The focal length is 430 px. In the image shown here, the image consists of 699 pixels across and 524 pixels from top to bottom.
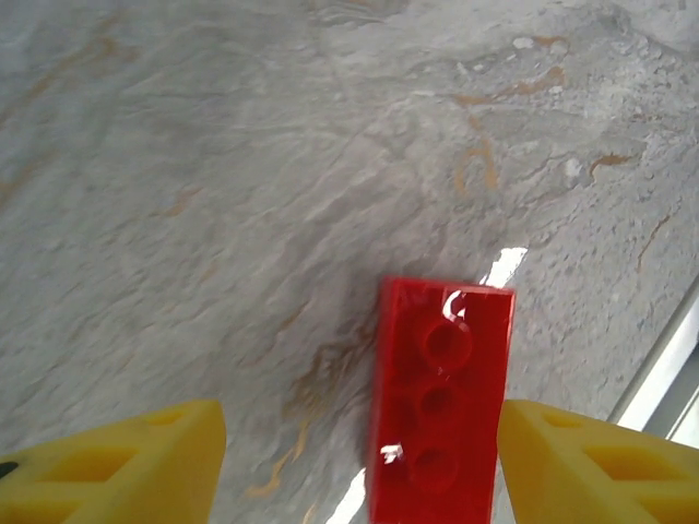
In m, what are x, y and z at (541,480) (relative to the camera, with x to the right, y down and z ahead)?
(0.032, 0.037, 0.072)

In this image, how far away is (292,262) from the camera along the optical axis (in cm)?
12.7

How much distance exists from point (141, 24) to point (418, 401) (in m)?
0.131

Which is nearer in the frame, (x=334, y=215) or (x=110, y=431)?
(x=110, y=431)

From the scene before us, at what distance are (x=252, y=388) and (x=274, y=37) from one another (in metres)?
0.104

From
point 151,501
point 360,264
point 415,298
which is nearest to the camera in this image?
point 151,501

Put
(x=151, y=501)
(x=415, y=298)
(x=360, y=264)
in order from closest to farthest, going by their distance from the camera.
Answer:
(x=151, y=501)
(x=415, y=298)
(x=360, y=264)

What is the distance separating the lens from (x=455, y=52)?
128mm

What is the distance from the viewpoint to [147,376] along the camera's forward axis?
12.6cm

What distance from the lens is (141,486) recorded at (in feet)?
0.198

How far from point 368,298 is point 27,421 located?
106 mm

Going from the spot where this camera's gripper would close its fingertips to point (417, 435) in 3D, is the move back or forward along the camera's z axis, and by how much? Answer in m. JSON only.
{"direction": "forward", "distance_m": 0.018}

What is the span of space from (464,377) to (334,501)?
5.9cm

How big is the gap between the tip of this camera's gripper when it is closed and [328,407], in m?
0.038

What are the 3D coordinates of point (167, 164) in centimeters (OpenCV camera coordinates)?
(-5.4, -2.9, 12.4)

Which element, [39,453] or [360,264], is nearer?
[39,453]

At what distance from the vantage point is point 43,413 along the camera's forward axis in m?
0.124

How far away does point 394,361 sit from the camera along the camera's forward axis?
0.360 ft

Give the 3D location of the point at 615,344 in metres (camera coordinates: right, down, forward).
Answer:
(0.083, 0.026, 0.134)

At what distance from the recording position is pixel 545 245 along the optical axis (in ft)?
0.433

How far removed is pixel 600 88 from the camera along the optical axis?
0.131 m

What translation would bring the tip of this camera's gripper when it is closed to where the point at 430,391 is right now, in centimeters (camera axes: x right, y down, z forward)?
(1.8, -0.2, 1.7)

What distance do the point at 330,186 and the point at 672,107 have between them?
110mm

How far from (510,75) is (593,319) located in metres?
0.080

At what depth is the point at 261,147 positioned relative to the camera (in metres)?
0.126

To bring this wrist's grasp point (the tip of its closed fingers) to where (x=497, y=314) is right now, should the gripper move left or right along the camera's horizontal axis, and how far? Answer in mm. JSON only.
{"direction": "right", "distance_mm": 35}
